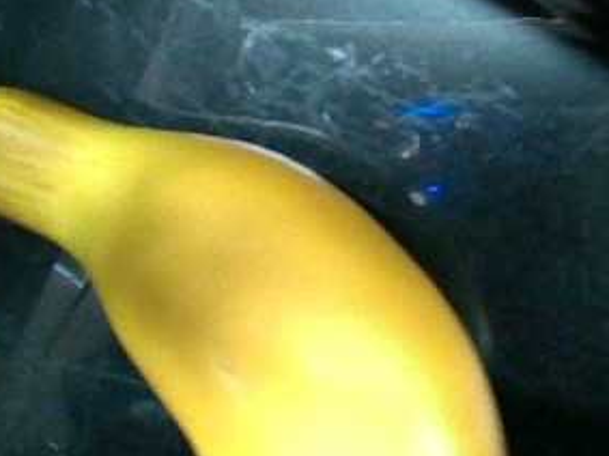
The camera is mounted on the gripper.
What's the distance to the spot at pixel (x=472, y=390) from the camera position? Reply in plain English. Roughly 4.4 inches from the viewpoint.
Between the spot at pixel (x=203, y=121) and the spot at pixel (x=472, y=390), how far is it? Reply in plain English. About 2.3 inches, straight-line.
The spot at pixel (x=379, y=383) is how far from the camera? Reply in plain English. Somewhere near 4.3 inches.
distance camera the spot at pixel (x=420, y=297)
Reply in plain English. Close to 4.5 inches.
closer one? the spot at pixel (x=67, y=328) / the spot at pixel (x=123, y=276)
Reply in plain English. The closer one is the spot at pixel (x=123, y=276).
Quick one: depth of the spot at pixel (x=349, y=259)? Reply in plain English. About 4.5 inches.
Give me the range from the camera to the spot at pixel (x=203, y=121). Reply in plain English. Somewhere near 5.3 inches.
